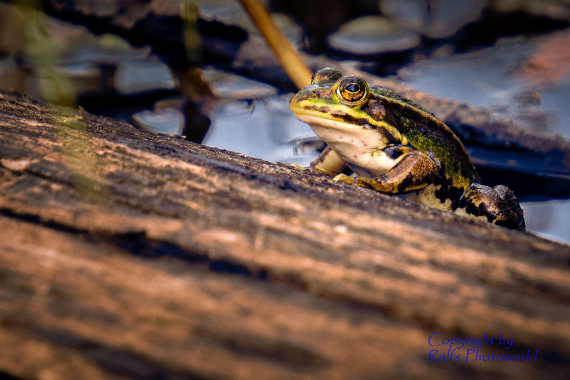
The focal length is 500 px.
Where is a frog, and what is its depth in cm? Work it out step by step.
Position in the image: (397, 149)
Endpoints: (297, 93), (523, 222)
Size in the image = √((523 - 297)² + (222 - 93)²) = 260 px
Physical size ≈ 7.2 cm
Depth = focal length × physical size / size in the image = 500 × 7.2 / 260 = 13.8 cm
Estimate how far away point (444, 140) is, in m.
0.143
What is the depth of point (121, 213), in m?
0.089
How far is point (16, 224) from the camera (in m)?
0.086
